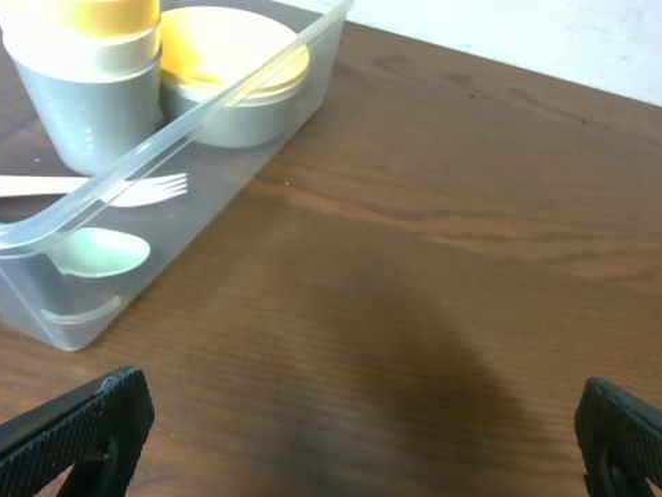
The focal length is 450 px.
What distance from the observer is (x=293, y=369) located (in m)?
0.239

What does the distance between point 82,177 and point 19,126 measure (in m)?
0.075

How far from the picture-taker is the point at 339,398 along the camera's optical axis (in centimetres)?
23.2

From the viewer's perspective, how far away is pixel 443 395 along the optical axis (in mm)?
241

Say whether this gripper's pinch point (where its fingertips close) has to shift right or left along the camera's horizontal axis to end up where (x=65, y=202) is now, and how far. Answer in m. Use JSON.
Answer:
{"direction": "left", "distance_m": 0.097}

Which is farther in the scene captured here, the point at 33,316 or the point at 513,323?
the point at 513,323

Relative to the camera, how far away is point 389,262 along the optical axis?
0.983ft

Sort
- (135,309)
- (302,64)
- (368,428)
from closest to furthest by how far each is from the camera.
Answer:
(368,428) < (135,309) < (302,64)

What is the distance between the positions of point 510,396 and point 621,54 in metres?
0.491

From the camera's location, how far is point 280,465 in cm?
20.6

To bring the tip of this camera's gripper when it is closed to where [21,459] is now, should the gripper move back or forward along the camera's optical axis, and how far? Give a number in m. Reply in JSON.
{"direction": "back", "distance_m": 0.027}

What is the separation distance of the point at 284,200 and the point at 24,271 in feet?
0.593

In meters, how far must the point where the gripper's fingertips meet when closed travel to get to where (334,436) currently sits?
0.136

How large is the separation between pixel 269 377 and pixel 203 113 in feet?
0.440

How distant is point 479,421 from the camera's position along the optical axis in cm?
23.4

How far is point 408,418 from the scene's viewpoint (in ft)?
0.755

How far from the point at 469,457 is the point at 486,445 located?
0.012 metres

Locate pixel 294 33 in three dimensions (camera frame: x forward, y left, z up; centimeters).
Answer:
(35.4, 2.8, 16.9)

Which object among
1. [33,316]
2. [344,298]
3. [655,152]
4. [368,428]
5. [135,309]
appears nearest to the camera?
[33,316]

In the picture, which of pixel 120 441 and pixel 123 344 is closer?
pixel 120 441

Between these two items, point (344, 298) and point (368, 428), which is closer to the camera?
point (368, 428)

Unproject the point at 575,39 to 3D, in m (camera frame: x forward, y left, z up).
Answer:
(0.519, -0.296, 0.253)

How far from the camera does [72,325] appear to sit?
8.30 inches

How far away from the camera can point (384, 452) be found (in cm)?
21.7

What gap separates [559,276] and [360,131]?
8.06 inches

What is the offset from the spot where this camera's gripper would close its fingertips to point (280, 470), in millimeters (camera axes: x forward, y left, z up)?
(110, 28, -66)

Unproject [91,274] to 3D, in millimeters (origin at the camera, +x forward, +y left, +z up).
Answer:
(202, 105, -11)
